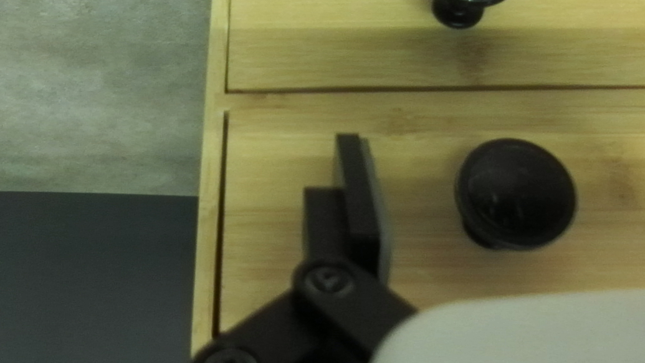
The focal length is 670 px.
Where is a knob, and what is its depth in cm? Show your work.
Position in the image: (515, 192)
Edge pixels: (454, 194), (576, 194)
Size in the image = 576 - 454 = 122 px
Physical size ≈ 3.1 cm
Distance from the camera = focal length * physical size / size in the image = 670 * 3.1 / 122 = 17.0 cm
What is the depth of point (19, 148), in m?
0.448
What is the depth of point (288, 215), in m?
0.199
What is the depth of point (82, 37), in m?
0.331
